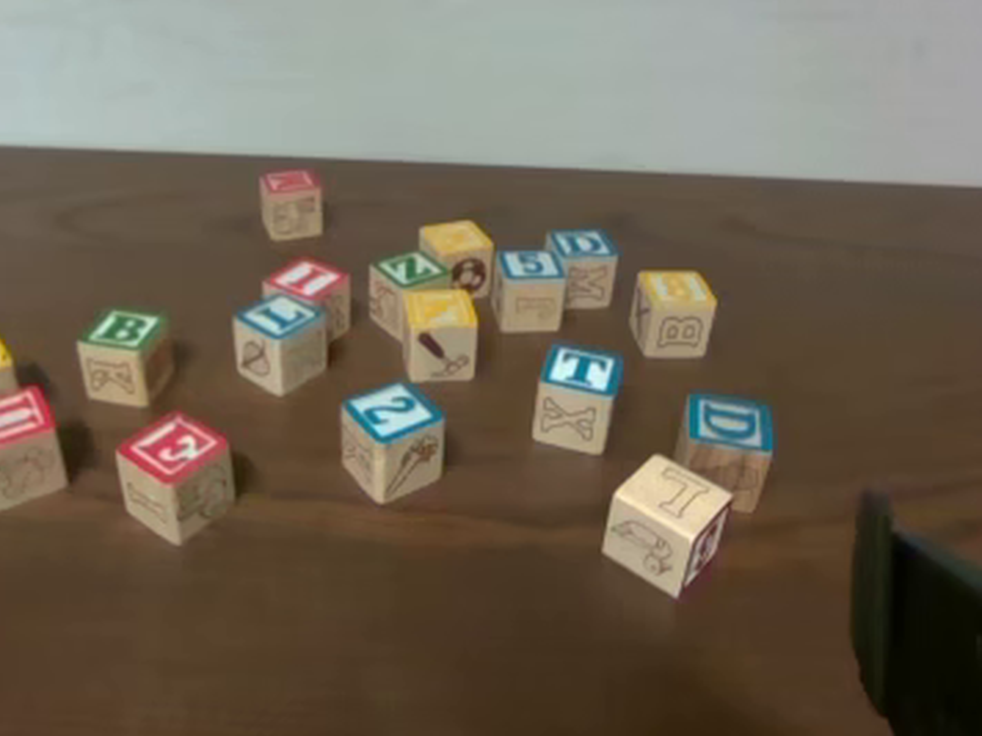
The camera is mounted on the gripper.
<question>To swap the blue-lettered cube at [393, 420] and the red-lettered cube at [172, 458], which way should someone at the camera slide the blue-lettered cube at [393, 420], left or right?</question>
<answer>Left.</answer>
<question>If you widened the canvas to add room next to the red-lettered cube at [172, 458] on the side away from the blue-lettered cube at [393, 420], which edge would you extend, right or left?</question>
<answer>Left.</answer>
